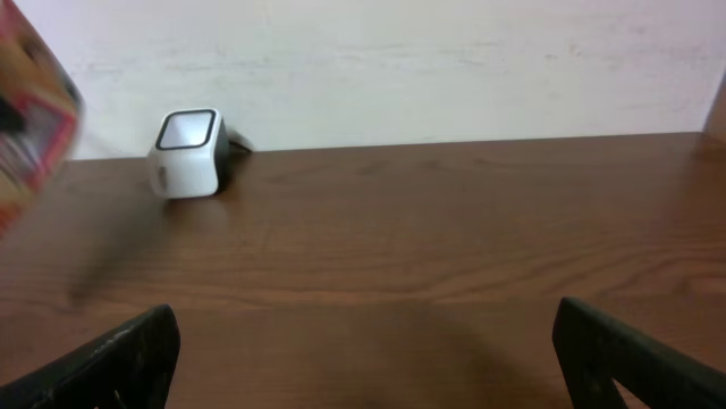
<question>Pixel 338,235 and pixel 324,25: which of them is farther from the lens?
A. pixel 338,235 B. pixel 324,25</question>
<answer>B</answer>
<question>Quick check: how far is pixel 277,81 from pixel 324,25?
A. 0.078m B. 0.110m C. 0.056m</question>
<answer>B</answer>
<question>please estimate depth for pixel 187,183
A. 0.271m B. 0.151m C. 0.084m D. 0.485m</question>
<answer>D</answer>
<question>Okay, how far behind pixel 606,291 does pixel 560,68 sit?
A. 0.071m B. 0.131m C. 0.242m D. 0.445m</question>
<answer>C</answer>
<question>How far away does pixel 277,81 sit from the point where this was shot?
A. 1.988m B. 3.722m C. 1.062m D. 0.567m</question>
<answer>D</answer>
